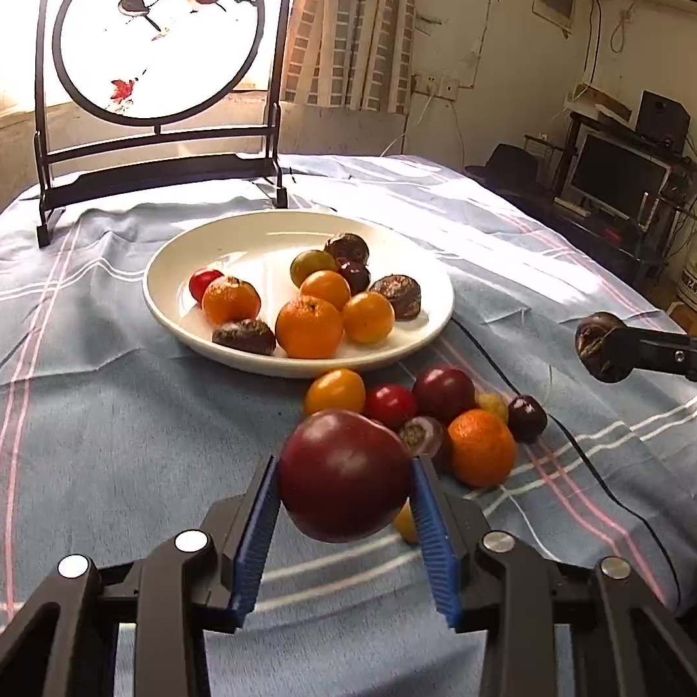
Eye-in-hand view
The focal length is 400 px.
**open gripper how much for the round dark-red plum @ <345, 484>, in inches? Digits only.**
1.5

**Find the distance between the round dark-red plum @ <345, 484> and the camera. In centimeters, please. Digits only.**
10.4

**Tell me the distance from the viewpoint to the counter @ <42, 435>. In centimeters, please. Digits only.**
19.7

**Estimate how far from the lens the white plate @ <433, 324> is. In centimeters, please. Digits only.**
28.7

